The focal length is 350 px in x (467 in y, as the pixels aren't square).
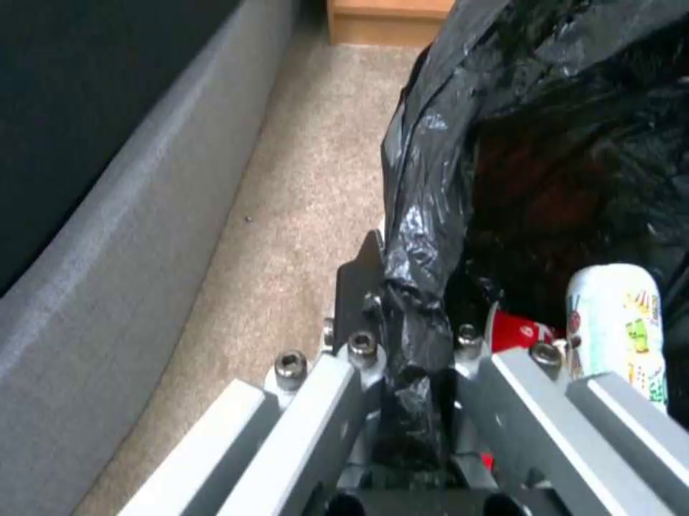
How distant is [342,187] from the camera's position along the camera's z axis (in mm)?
581

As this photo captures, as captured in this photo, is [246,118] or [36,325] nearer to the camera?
[36,325]

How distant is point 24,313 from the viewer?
284mm

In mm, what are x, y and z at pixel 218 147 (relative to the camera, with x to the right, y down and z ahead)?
(-181, -119, 510)

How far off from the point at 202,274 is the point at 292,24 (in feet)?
1.69

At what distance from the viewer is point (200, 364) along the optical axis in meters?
0.45

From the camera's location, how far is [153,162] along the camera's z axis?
1.245 feet

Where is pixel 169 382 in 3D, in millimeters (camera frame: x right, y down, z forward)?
(-220, 121, 441)

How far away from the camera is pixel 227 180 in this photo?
549 mm

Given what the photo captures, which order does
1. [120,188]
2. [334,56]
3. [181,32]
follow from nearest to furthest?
[120,188], [181,32], [334,56]

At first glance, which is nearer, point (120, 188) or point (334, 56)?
point (120, 188)

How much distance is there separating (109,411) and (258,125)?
426mm

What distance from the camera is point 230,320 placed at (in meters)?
0.47

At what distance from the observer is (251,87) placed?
601mm

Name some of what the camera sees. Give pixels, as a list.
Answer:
- crinkly black bag (546, 144)
- small white green-labelled bottle (617, 322)

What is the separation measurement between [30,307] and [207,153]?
25.0cm

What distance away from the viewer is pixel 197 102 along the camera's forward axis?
1.453 feet

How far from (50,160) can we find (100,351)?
14.2 cm
